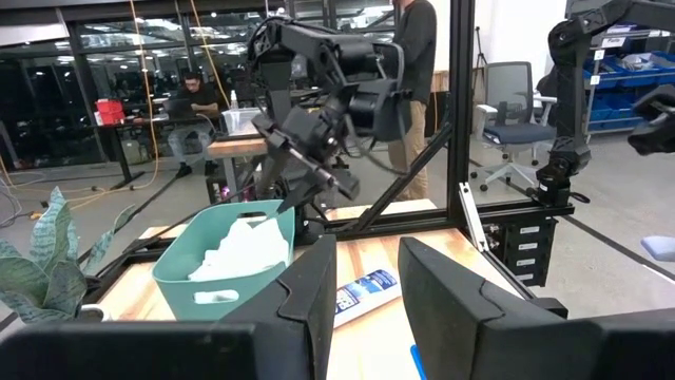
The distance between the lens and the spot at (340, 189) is 1.5 feet.
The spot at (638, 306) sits 5.5 feet from the camera.
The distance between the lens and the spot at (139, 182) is 13.5 feet.
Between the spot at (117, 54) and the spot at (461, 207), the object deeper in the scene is the spot at (117, 54).
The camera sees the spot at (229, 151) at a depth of 6.4 feet.
